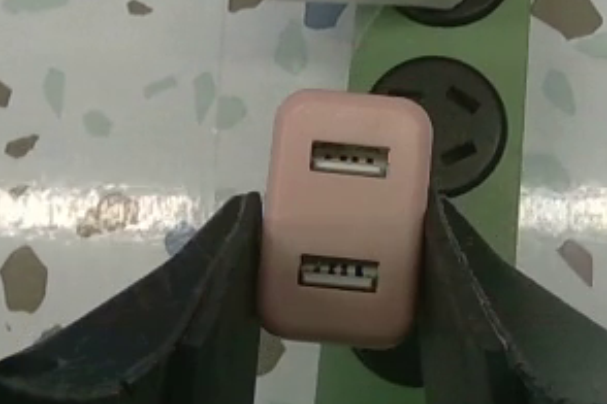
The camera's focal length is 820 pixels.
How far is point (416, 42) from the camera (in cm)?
20.9
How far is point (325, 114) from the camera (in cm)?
12.7
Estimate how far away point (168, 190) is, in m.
0.237
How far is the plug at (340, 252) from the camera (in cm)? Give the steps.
Real span ≈ 3.8 cm
Endpoints: (332, 340), (357, 96)
Span in the image = √((357 − 332)² + (340 − 96)²) = 245 px
Distance = focal length × real span ÷ span in the image = 820 × 3.8 ÷ 245 = 12.7 cm
